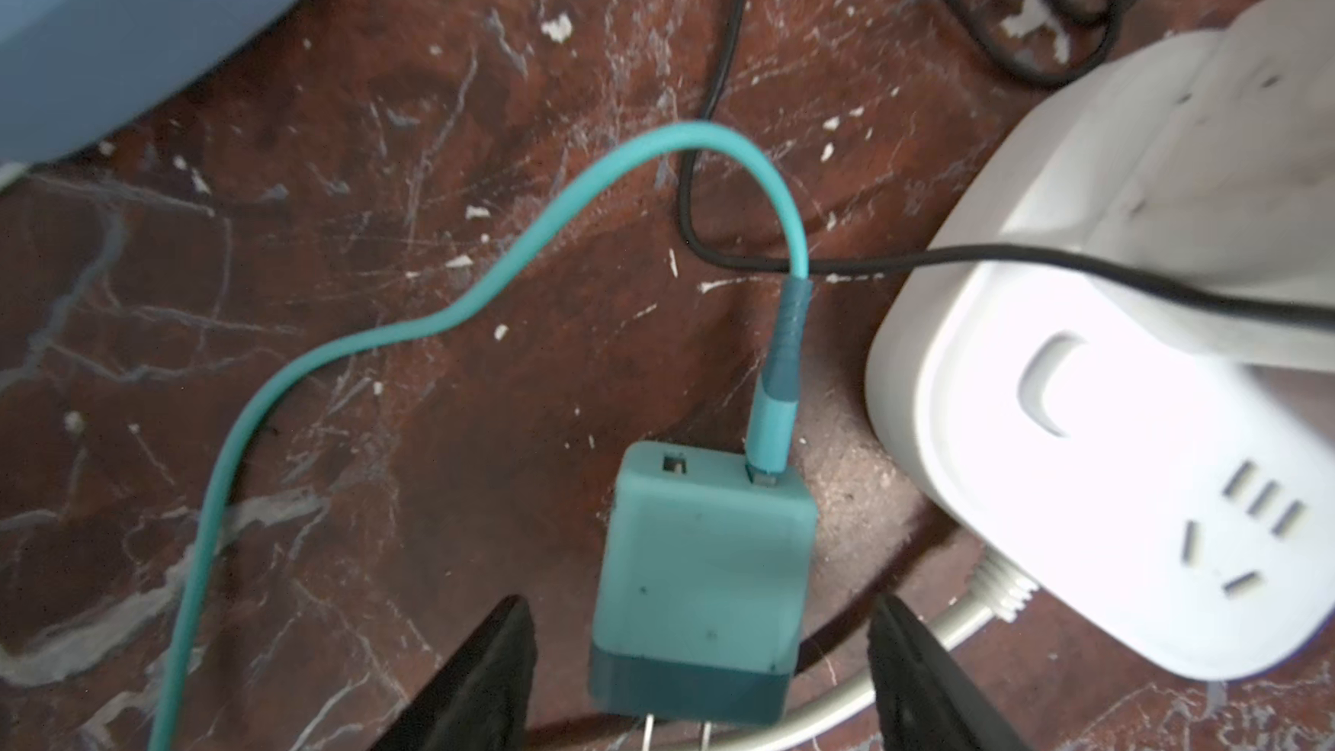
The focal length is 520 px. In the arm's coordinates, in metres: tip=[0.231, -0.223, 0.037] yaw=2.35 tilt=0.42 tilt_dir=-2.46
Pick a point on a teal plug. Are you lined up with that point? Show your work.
Teal plug: pixel (707, 554)
Spot straight below the gripper: (697, 618)
Offset right in the picture: about 0.002 m
Offset up in the picture: about 0.012 m
Picture right, in the arm's axes = (cos(yaw), sin(yaw)) = (cos(2.35), sin(2.35)) = (-0.703, 0.711)
Picture up, in the arm's axes = (-sin(yaw), cos(yaw)) = (-0.711, -0.703)
Move = offset right * picture right + offset up * picture up = 0.002 * (-0.703, 0.711) + 0.012 * (-0.711, -0.703) = (-0.010, -0.007) m
New position = tip + move = (0.231, -0.223) + (-0.010, -0.007) = (0.221, -0.230) m
Distance to move = sqrt((-0.010)^2 + (-0.007)^2) = 0.012 m
Lined up (within 0.02 m)? 0.012 < 0.02, so yes
